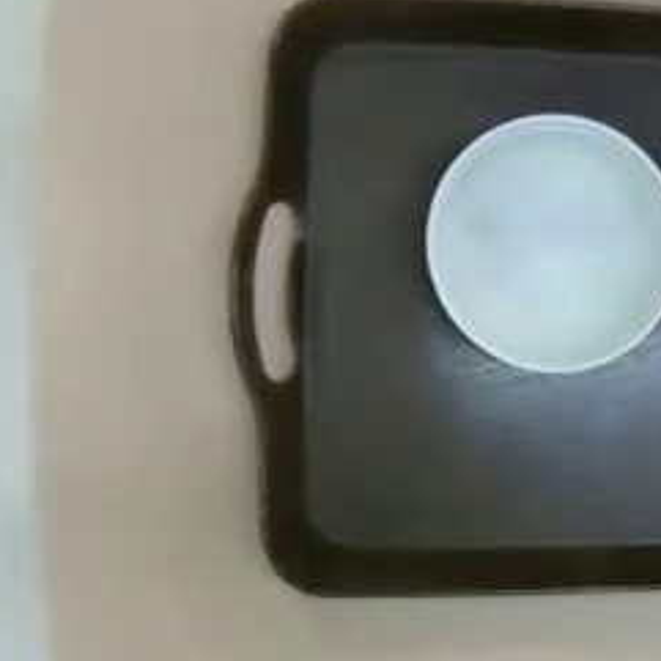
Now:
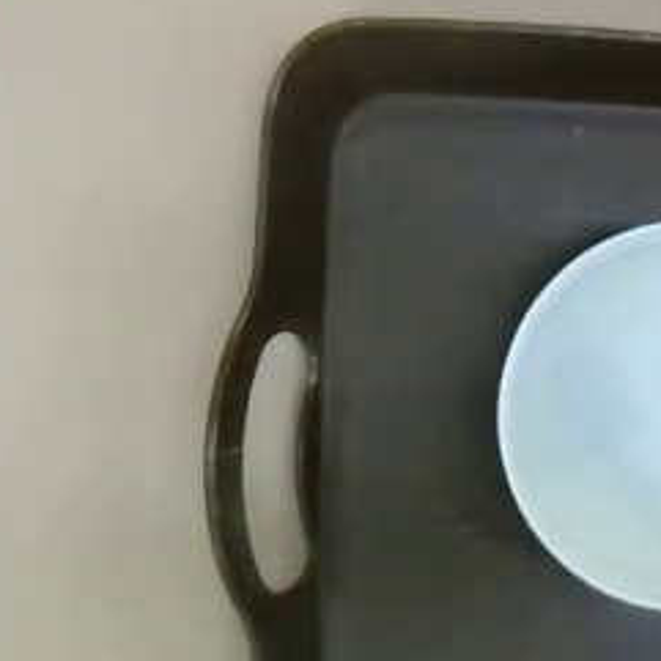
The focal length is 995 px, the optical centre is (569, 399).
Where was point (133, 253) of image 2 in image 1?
[180, 148]
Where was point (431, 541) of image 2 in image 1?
[383, 338]
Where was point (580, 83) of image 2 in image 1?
[477, 32]
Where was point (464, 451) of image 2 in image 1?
[404, 276]
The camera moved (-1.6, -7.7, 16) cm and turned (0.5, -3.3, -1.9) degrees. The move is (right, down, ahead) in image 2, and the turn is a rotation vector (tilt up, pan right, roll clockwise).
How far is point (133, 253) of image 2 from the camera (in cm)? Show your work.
Same point in image 1: (180, 148)
Lens distortion: too large to triangulate
Depth: about 30.5 cm
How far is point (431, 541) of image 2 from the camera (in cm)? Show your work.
Same point in image 1: (383, 338)
Lens distortion: small
With the camera's turn undone = (383, 338) rotated by (-0.5, 3.3, 1.9) degrees = (444, 342)
Disparity in y = 342 - 541 = -199 px
Pixels from centre = 342 - 399 = -57 px
Depth = (focal length * move down - pixels from centre * move ahead) / disparity = (995 * (-7.7) - (-57) * 16) / (-199) = (-7661.5 - (-912)) / (-199) = -6749.5 / (-199) = 33.9 cm
